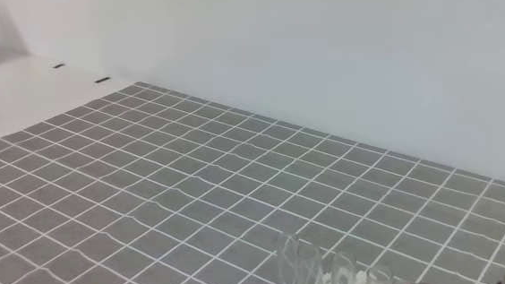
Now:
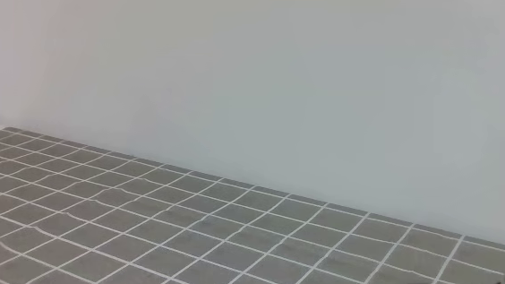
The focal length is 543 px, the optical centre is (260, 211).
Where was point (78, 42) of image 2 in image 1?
[208, 16]
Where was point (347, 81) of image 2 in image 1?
[446, 64]
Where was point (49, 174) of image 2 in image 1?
[189, 129]
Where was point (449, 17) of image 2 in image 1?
out of view
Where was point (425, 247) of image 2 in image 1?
[502, 199]
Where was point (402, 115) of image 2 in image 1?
[490, 93]
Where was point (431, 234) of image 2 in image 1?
out of view
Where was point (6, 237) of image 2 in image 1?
[180, 185]
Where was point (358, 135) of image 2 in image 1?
[451, 106]
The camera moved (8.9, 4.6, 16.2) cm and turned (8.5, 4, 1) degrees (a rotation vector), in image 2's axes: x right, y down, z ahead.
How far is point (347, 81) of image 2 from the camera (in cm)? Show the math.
In image 1: (446, 64)
Lens distortion: small
Without the rotation = (446, 64) rotated by (-8.5, -4, -1) degrees = (398, 147)
Disparity in y = 147 - 81 = 66 px
Pixels from centre = 147 - 211 = -64 px
Depth = (focal length * move down - pixels from centre * move ahead) / disparity = (543 * 4.6 - (-64) * 16.2) / 66 = (2497.8 - (-1036.8)) / 66 = 3534.6 / 66 = 53.6 cm
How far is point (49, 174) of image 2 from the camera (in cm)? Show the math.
In image 1: (189, 129)
Lens distortion: small
Without the rotation = (189, 129) rotated by (-8.5, -4, -1) degrees = (150, 211)
Disparity in x = 150 - 49 = 101 px
Pixels from centre = 150 - 260 = -110 px
Depth = (focal length * move right - pixels from centre * move ahead) / disparity = (543 * 8.9 - (-110) * 16.2) / 101 = (4832.7 - (-1782)) / 101 = 6614.7 / 101 = 65.5 cm
